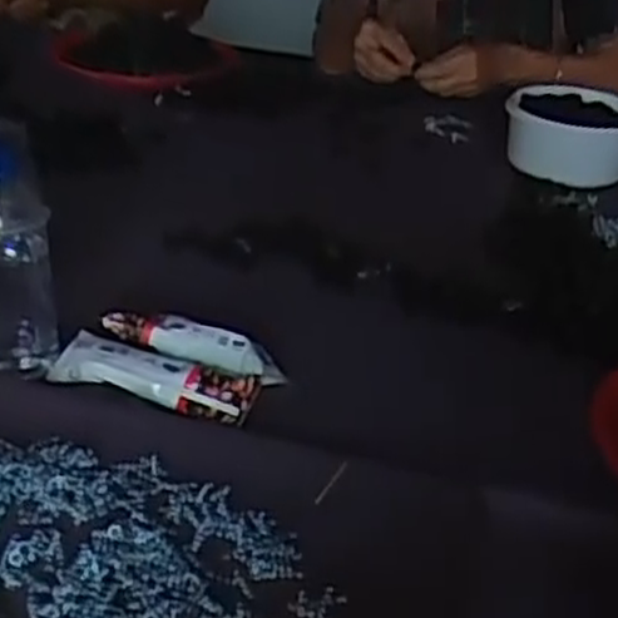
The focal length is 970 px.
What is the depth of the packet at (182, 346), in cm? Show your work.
Edge pixels: (100, 321), (286, 380)
Physical size: about 14.8 cm
Size in pixels = sqrt((286 - 100)^2 + (380 - 321)^2) = 195 px
Distance = focal length * physical size / size in pixels = 970 * 14.8 / 195 = 73.6 cm
